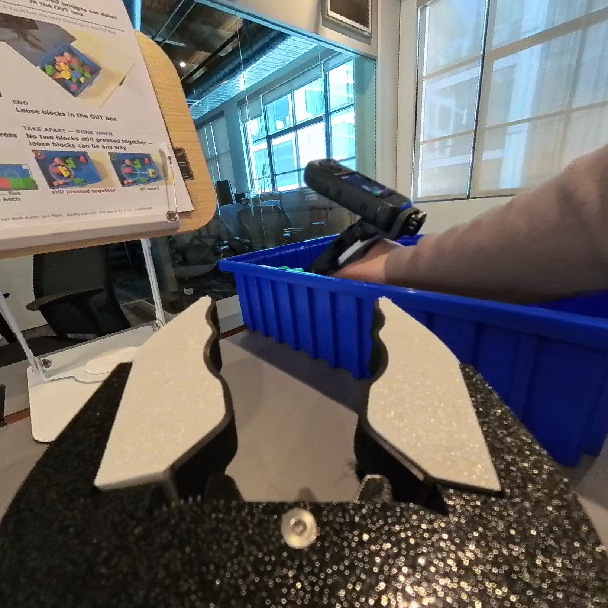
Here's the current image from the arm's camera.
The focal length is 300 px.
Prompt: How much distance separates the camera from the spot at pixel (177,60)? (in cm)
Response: That's 473.2cm.

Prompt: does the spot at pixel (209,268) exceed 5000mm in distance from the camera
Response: no

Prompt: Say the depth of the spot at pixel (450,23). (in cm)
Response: Close to 345.9cm.

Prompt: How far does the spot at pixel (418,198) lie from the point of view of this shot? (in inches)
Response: About 162.0in from the camera.

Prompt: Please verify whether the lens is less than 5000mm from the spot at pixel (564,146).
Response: yes

